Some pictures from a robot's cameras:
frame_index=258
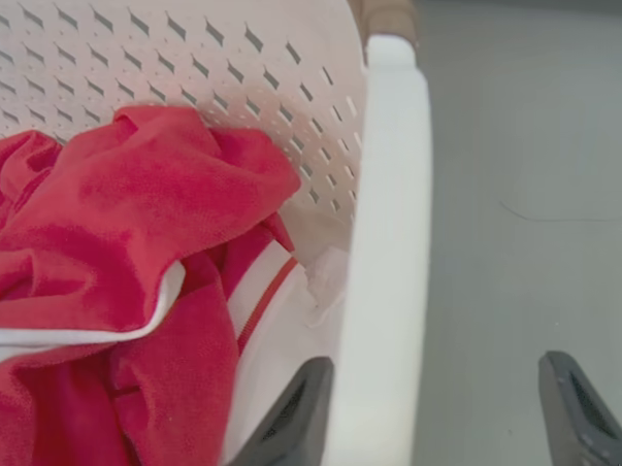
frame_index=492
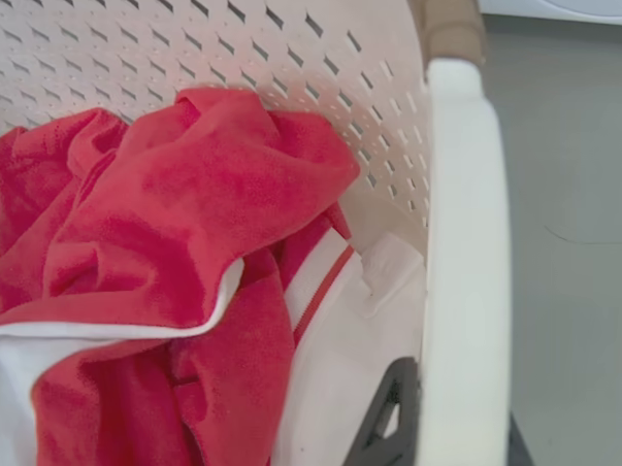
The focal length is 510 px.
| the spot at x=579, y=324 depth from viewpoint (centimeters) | 21 |
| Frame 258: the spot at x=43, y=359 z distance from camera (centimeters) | 14 |
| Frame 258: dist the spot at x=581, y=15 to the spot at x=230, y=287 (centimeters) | 20 |
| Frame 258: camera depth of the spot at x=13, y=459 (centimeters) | 14 |
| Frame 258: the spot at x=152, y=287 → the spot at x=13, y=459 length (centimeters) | 5 |
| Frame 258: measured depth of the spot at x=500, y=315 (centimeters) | 20 |
